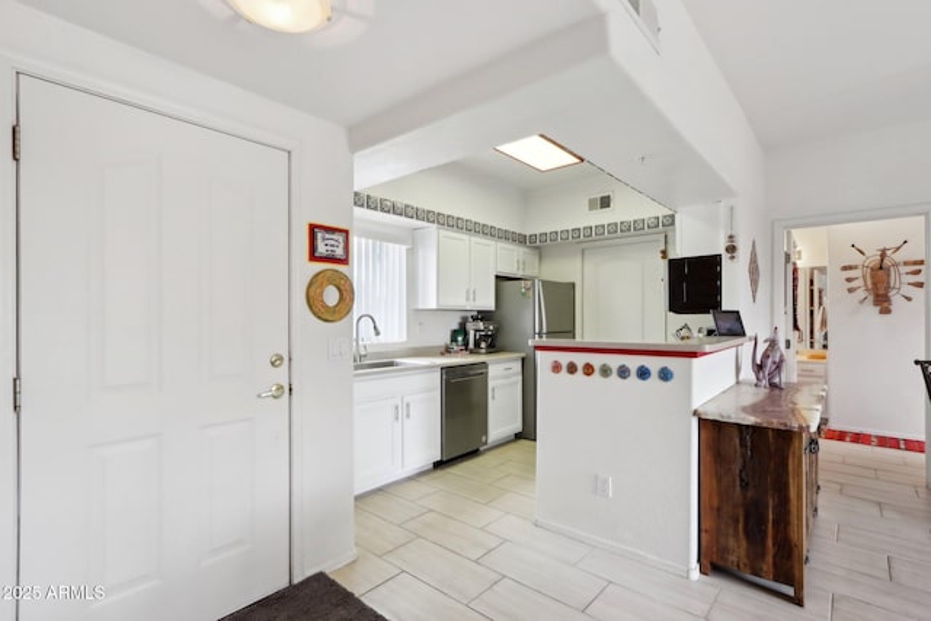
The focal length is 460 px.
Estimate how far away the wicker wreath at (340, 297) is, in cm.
227.0
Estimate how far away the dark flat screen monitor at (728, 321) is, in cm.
312.3
